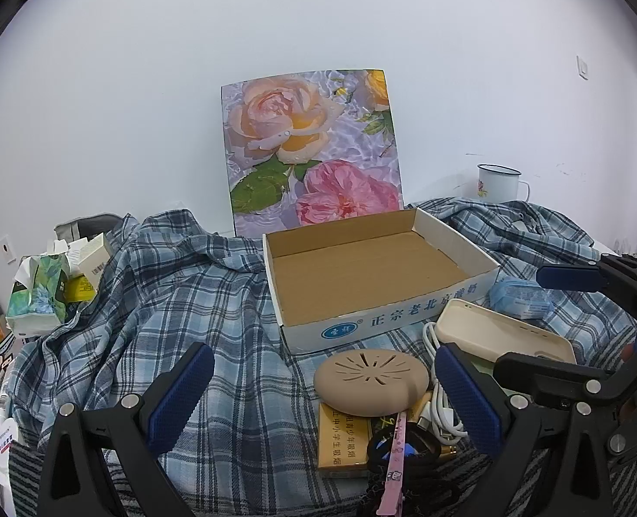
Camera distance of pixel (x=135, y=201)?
18.4 in

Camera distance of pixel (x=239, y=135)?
16.2 in

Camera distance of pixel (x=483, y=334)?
7.7 in

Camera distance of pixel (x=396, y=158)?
17.2 in

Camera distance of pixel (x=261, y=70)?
16.2 in

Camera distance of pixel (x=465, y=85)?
18.6 in

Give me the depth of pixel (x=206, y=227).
20.6 in

